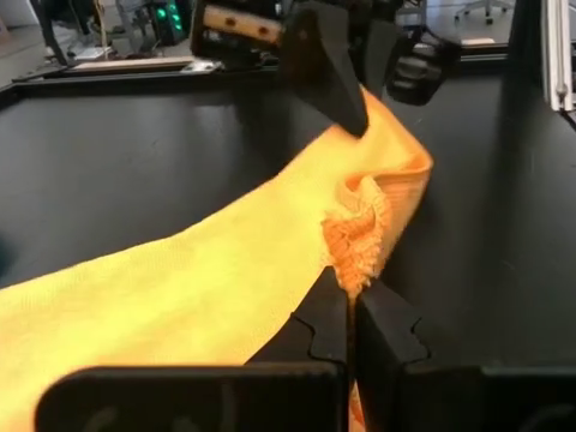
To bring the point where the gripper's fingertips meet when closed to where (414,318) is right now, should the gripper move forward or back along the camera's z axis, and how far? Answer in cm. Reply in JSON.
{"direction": "back", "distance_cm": 3.7}

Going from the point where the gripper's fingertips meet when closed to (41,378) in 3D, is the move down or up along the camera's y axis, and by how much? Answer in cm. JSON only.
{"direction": "down", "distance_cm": 5.7}

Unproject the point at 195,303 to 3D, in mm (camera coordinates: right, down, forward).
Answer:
(-49, 47, 210)

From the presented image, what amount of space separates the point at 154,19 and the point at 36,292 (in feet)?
16.501

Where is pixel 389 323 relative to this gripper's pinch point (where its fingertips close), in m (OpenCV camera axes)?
(0.002, 0.000, -0.038)

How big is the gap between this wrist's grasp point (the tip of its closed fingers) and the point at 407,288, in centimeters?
12.1

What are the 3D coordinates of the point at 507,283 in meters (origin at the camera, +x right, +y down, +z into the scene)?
(0.122, 0.038, 0.208)

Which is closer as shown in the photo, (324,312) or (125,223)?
(324,312)

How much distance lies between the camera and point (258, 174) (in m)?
0.339

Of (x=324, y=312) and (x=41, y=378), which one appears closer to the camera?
(x=324, y=312)

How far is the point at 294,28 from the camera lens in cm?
23.4

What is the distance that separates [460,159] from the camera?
12.57 inches

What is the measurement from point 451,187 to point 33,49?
5797mm

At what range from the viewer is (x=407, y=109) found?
0.409 metres

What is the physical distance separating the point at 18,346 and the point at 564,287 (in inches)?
11.47

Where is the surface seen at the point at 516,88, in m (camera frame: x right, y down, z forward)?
(0.260, -0.146, 0.425)

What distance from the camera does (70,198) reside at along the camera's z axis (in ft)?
1.141

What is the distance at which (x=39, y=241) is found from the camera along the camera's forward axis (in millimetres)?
301

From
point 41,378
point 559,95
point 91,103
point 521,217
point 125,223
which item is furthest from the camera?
point 91,103

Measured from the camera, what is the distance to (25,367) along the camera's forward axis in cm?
19.5

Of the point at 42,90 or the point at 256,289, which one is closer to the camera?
the point at 256,289

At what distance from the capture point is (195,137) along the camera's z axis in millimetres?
420

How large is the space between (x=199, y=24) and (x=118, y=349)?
0.631ft

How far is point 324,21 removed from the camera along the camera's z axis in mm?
234

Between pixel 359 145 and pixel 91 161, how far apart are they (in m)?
0.306

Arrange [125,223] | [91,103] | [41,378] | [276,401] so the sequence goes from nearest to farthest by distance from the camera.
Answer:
1. [276,401]
2. [41,378]
3. [125,223]
4. [91,103]

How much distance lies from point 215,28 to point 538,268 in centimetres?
24.2
